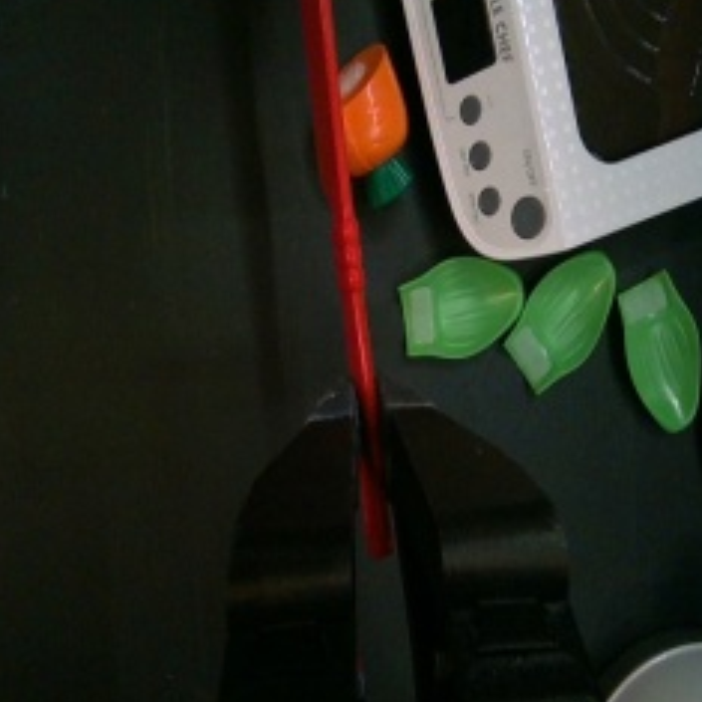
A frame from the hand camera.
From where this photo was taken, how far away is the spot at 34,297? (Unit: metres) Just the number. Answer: 0.196
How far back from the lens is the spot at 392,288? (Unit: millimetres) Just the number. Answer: 205
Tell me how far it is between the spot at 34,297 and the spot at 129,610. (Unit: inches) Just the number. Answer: 4.3
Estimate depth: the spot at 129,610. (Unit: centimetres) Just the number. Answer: 20.2
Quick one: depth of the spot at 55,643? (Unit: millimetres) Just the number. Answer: 200
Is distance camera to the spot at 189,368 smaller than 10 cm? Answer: Nope.
